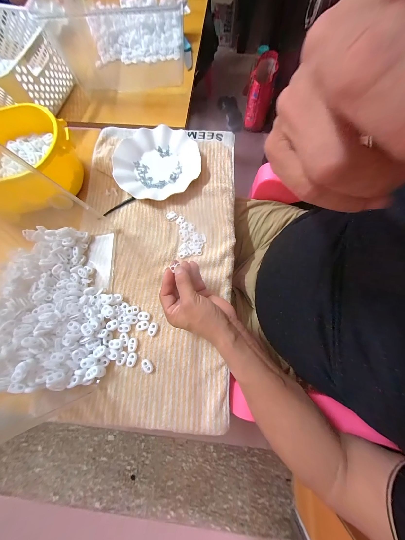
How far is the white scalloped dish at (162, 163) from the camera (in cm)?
40.2
